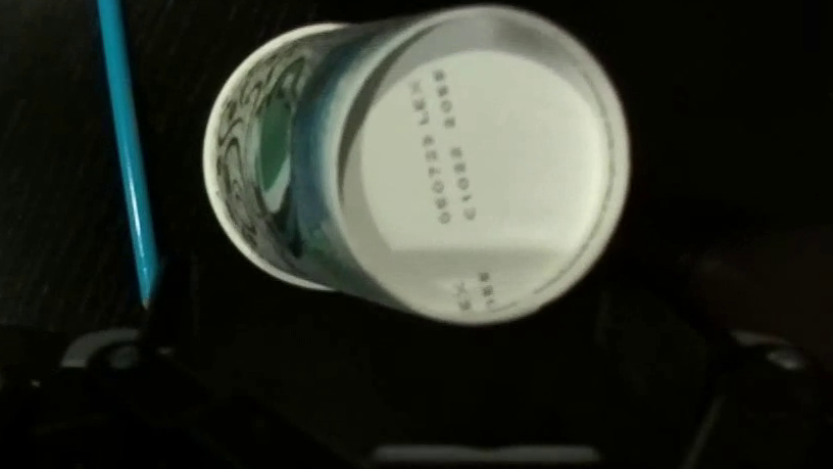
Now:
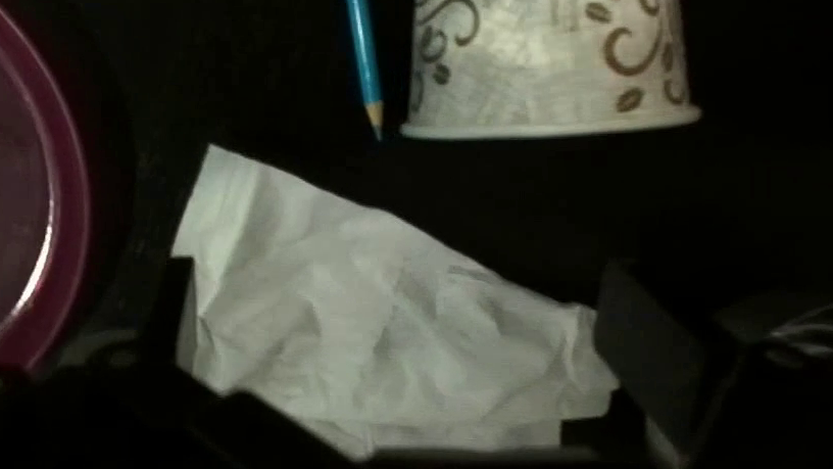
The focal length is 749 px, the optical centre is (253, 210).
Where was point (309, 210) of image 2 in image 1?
hidden
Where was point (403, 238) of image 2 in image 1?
hidden
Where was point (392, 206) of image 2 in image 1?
hidden
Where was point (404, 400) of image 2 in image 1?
out of view
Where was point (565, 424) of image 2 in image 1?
out of view
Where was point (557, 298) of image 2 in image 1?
out of view
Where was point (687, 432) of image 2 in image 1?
on the gripper
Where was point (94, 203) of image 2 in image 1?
out of view
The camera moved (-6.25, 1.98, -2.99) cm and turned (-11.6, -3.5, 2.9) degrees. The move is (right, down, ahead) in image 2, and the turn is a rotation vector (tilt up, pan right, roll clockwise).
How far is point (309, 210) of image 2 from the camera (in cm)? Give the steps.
Same point in image 1: hidden, so can't triangulate
Depth by eye ≈ 27.2 cm
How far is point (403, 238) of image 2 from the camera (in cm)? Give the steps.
Same point in image 1: hidden, so can't triangulate
Depth by eye ≈ 28.0 cm
